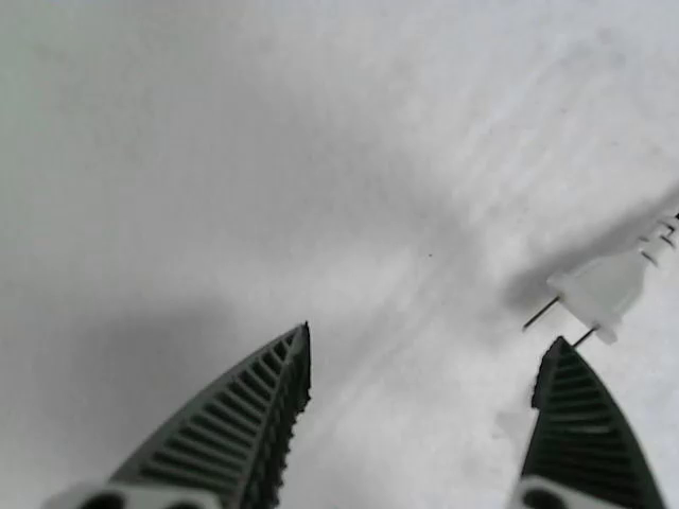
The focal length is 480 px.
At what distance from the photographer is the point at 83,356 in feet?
0.500

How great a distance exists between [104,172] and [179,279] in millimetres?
39

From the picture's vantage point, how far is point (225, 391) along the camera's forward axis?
0.097m

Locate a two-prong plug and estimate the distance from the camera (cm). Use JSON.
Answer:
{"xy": [602, 292], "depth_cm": 14.0}

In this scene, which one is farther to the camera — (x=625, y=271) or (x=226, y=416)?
(x=625, y=271)

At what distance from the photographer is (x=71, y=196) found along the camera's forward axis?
14.6cm

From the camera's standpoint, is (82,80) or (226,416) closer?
(226,416)

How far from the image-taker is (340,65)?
0.139 m

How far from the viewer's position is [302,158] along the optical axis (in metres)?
0.142

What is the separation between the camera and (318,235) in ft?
0.476

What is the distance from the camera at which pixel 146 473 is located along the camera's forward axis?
0.079 metres

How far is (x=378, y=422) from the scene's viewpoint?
15.2 cm

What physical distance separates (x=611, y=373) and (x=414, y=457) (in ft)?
0.218

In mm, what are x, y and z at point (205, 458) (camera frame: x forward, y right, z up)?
(84, -24, -35)

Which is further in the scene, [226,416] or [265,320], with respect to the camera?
[265,320]

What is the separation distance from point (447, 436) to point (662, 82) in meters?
0.123

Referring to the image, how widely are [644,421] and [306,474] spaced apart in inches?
4.25

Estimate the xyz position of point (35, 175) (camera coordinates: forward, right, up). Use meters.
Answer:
(0.146, -0.092, 0.025)
